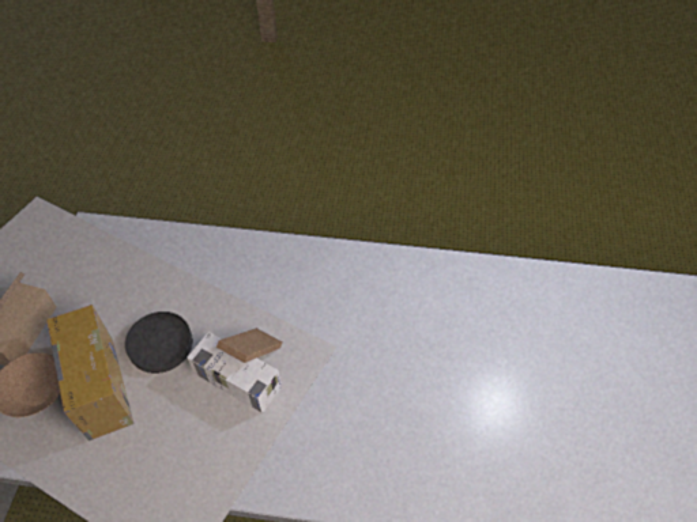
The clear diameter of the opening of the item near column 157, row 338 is 10.8 cm.
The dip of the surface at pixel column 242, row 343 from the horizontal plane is 45°.
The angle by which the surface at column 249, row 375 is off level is 0°.
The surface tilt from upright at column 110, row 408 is 0°.
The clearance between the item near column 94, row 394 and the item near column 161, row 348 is 1.8 cm.
